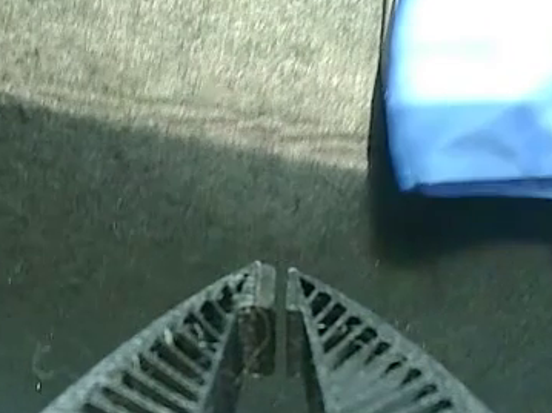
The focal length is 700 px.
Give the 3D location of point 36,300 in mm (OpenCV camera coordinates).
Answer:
(-104, 41, 309)

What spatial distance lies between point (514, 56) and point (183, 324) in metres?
0.221

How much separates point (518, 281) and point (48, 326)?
0.218m

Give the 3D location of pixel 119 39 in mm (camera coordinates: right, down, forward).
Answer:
(-75, -80, 331)

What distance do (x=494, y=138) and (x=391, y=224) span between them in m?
0.071

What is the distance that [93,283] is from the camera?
0.312 m

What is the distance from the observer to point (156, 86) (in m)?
0.330

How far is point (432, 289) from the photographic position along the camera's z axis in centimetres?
33.1

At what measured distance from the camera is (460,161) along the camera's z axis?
281 millimetres

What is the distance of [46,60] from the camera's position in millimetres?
326

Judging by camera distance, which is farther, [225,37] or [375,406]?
[225,37]

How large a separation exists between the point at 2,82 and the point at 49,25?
0.035 metres

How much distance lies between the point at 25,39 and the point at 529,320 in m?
0.273

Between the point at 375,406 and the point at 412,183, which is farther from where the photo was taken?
the point at 412,183

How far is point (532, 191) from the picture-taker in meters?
0.297

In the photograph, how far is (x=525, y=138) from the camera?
0.285 meters

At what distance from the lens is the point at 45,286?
31.0 cm

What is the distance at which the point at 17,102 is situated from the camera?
0.321m

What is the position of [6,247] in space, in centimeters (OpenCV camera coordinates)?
(-11.8, 1.8, 31.1)

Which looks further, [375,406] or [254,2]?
[254,2]

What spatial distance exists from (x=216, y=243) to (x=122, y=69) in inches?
3.68
